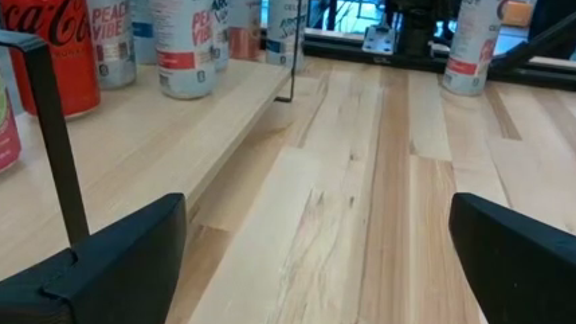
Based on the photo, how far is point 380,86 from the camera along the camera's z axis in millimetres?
636

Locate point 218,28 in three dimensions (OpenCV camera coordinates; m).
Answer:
(-0.073, -0.139, 0.447)

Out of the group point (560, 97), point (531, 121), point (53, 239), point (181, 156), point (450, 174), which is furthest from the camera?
point (560, 97)

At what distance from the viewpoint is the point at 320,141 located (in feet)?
1.557

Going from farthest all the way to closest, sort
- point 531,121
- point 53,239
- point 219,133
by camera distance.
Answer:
point 531,121 → point 219,133 → point 53,239

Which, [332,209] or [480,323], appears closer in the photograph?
[480,323]

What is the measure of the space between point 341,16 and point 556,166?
216.1cm

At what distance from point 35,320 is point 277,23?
0.596 meters

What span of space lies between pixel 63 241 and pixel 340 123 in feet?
1.127

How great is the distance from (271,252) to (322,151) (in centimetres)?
16.3

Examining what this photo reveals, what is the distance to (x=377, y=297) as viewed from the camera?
0.968ft

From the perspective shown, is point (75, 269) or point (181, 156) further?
point (181, 156)

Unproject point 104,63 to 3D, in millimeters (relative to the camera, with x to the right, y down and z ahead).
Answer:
(-183, -97, 422)

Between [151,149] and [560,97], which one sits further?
[560,97]

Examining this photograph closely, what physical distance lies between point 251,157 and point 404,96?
0.280 metres

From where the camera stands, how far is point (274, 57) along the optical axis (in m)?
0.634

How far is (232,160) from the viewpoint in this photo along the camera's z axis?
0.427 meters

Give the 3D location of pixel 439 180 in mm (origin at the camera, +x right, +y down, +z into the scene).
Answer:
(147, 18, 427)

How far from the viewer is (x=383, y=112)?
55.7 centimetres

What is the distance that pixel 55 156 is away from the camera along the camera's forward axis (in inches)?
6.20

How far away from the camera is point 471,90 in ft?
2.046

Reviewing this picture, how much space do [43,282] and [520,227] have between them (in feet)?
0.275

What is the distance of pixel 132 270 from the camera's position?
0.249ft
